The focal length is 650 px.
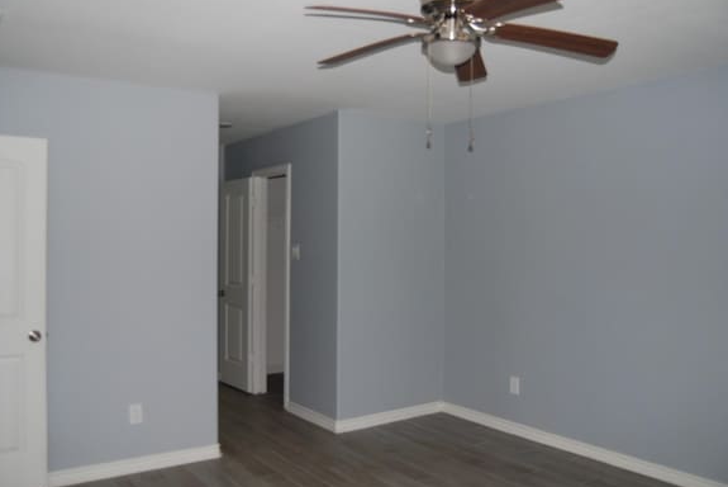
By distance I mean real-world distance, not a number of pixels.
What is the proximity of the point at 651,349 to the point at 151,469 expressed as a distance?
3197mm

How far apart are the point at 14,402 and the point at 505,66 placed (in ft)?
10.9

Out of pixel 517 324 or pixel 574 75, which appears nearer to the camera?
pixel 574 75

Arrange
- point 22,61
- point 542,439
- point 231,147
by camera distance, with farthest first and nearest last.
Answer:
point 231,147, point 542,439, point 22,61

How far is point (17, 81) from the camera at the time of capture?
12.1 ft

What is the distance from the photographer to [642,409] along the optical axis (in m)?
4.07

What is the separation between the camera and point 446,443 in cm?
467

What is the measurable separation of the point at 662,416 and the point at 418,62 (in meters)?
2.56

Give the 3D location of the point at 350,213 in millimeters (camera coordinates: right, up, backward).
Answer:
(-106, 227, -4946)

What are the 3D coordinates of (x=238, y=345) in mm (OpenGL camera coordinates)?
(-1203, -978, -6233)

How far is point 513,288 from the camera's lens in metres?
4.90

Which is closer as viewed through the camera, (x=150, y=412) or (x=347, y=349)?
(x=150, y=412)

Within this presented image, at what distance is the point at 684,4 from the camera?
2.69m

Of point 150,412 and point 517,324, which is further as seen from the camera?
point 517,324

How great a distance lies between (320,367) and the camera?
201 inches

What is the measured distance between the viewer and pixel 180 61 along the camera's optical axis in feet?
11.6

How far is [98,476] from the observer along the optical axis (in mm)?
3908

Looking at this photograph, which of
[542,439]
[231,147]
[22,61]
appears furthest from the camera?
[231,147]

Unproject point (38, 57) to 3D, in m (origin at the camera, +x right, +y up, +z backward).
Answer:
(-1.74, 0.99, -3.44)

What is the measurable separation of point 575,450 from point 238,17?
349cm

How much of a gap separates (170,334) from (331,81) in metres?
1.91

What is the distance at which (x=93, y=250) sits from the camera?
12.8 feet

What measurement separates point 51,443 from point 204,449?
3.13ft
